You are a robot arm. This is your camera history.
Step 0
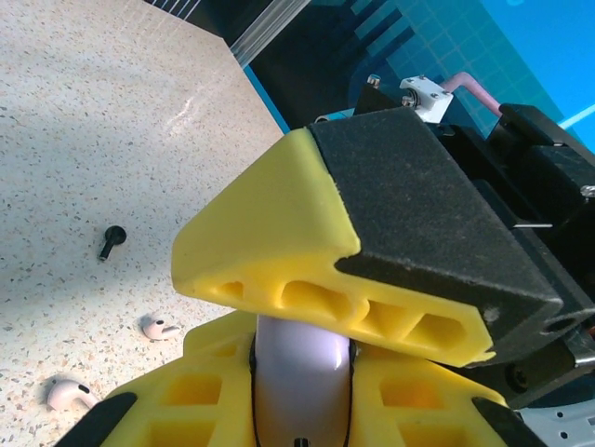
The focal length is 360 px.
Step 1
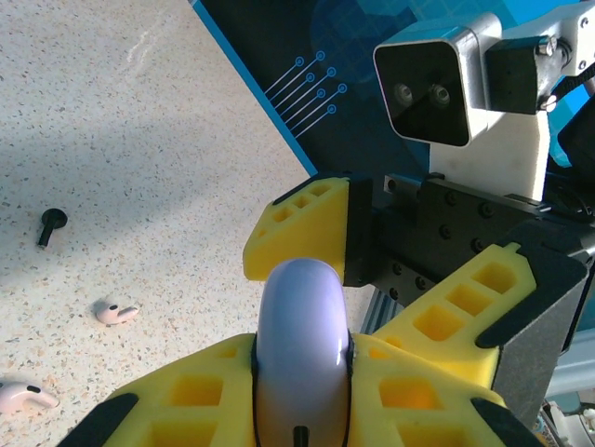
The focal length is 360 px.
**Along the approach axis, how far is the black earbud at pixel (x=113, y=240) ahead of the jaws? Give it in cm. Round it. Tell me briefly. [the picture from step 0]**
18 cm.

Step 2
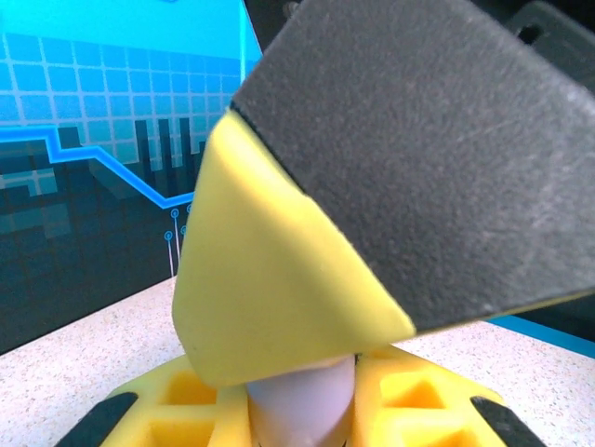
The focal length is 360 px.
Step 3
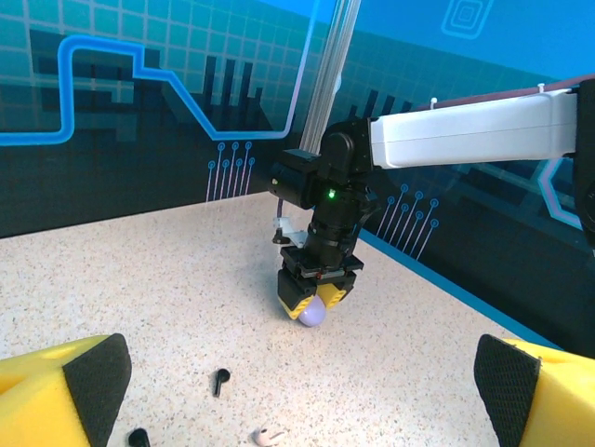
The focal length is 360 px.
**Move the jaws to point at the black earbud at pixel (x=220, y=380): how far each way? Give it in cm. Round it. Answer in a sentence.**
Go 9 cm left and 27 cm down.

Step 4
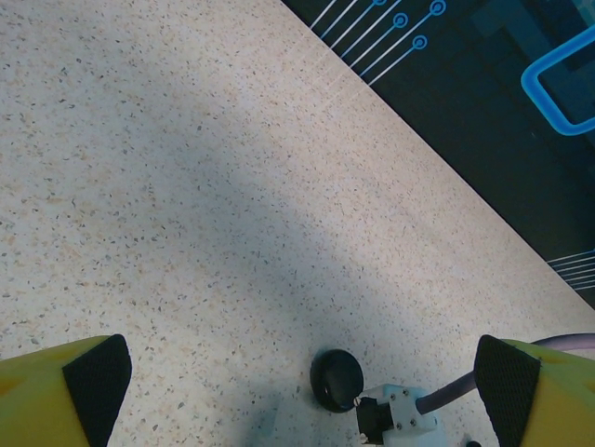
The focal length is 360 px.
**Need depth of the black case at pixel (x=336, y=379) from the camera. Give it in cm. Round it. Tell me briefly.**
About 29 cm.

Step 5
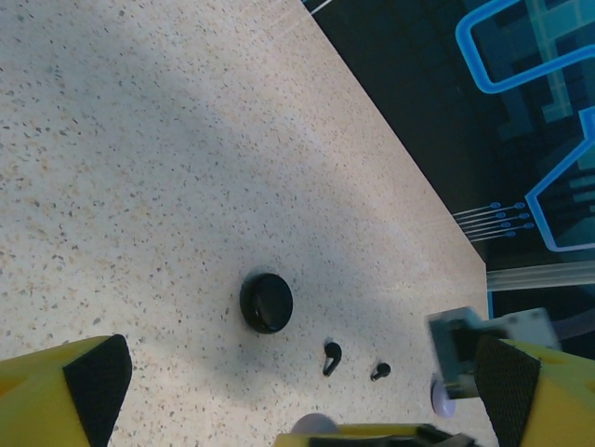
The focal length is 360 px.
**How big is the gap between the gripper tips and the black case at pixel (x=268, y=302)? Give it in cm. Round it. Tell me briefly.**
approx 20 cm

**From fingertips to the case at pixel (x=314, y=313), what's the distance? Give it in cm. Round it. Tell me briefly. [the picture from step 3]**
About 43 cm from the case at pixel (x=314, y=313).

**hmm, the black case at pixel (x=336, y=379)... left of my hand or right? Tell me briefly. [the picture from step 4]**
Right for the black case at pixel (x=336, y=379).

